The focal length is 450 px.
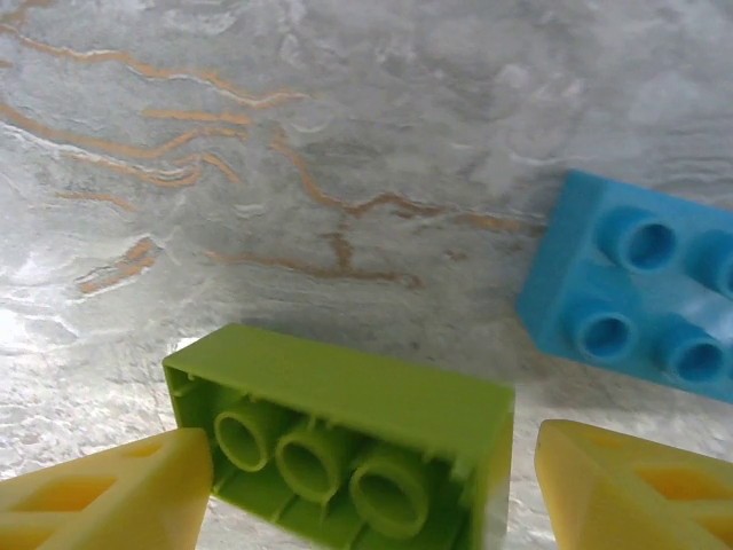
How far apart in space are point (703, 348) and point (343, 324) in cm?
6.8

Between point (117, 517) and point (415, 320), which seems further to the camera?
point (415, 320)

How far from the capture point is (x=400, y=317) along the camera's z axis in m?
0.101

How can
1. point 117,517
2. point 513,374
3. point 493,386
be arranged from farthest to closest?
point 513,374 → point 493,386 → point 117,517

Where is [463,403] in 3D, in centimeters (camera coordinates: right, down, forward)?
(1.7, 2.2, 7.8)

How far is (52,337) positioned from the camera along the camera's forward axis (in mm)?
111

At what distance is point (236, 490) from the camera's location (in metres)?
0.094

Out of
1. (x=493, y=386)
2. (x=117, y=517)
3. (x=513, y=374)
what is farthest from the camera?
(x=513, y=374)

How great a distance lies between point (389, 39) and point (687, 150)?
6.0cm

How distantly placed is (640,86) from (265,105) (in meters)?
0.071

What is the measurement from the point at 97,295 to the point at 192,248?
2.8 cm

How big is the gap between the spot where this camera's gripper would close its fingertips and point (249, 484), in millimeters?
28

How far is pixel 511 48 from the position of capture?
81 millimetres

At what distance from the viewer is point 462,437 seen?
0.230 ft

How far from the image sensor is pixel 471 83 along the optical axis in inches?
3.30

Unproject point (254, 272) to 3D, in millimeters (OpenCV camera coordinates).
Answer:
(-25, -1, 100)

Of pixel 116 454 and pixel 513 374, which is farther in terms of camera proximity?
pixel 513 374

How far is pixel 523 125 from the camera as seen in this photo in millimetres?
85

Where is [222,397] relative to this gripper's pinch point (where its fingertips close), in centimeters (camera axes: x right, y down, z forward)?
(-3.2, -1.0, 0.1)

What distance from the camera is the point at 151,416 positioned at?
4.58 inches

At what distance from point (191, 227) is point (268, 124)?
2.9 centimetres

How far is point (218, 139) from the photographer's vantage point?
0.091 meters

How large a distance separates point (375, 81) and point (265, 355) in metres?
0.058

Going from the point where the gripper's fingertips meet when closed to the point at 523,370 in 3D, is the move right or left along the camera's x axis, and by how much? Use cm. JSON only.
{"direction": "right", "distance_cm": 3.5}

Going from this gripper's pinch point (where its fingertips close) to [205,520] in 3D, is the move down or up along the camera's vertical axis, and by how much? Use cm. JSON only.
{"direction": "down", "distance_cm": 3.5}

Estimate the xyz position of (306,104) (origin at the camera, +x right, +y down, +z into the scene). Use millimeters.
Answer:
(-12, -34, 88)

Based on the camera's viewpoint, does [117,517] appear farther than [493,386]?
No
